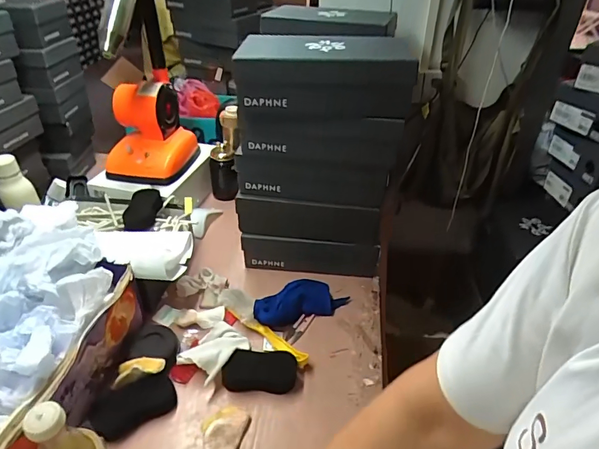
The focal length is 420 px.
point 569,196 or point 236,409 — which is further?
point 569,196

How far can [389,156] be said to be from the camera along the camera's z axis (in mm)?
804

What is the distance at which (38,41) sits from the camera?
0.989 metres

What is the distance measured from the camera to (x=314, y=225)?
0.887 meters

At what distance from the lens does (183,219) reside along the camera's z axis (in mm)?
919

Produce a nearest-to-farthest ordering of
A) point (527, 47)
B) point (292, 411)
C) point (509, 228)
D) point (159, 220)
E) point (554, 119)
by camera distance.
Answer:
point (292, 411)
point (159, 220)
point (554, 119)
point (527, 47)
point (509, 228)

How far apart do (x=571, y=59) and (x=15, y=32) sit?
1.412 meters

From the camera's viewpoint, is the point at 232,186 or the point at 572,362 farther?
the point at 232,186

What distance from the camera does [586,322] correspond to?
23.7cm

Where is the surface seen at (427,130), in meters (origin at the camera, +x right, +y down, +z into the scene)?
(0.371, -0.273, 1.226)

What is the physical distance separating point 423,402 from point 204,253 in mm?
728

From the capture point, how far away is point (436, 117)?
122.2 cm

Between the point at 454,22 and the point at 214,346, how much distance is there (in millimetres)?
1065

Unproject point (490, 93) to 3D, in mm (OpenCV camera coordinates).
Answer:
(533, -365, 1182)

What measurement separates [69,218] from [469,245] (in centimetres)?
119.3

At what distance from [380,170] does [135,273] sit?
49.3 centimetres

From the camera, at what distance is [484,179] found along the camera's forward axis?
123.7 centimetres

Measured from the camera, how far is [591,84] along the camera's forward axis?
0.915 m

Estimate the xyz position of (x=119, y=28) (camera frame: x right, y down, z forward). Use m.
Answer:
(-0.336, -0.366, 0.793)

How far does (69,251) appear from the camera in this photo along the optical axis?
2.208 feet

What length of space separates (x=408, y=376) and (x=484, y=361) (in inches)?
3.64

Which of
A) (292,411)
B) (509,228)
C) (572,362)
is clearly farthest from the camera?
(509,228)

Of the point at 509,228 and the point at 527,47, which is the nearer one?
the point at 527,47
